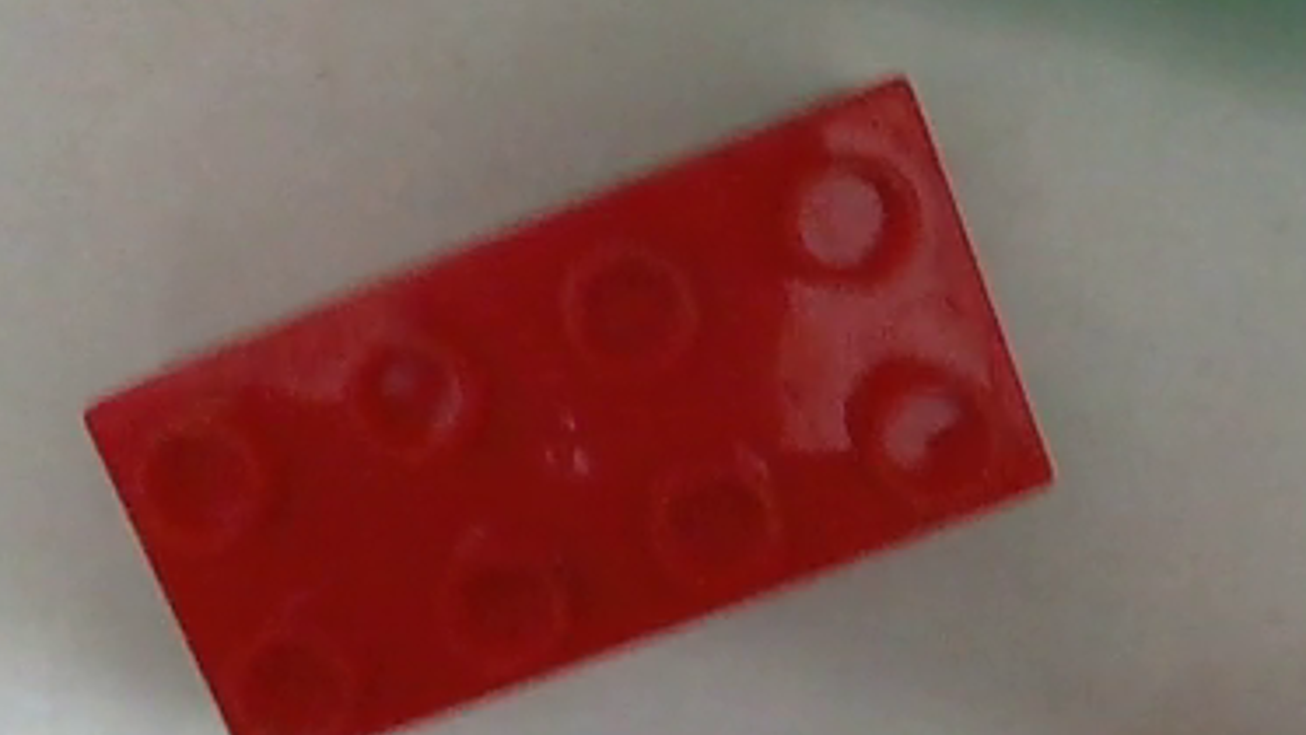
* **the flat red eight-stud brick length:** 62 millimetres
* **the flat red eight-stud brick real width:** 31 millimetres
